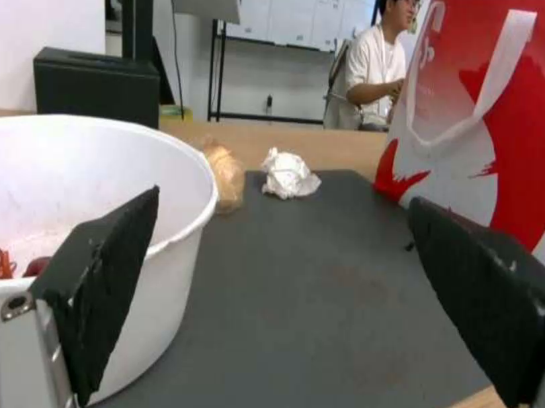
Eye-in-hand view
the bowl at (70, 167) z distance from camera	313 mm
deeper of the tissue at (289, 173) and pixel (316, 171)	Pixel (316, 171)
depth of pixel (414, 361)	291 mm
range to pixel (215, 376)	241 mm
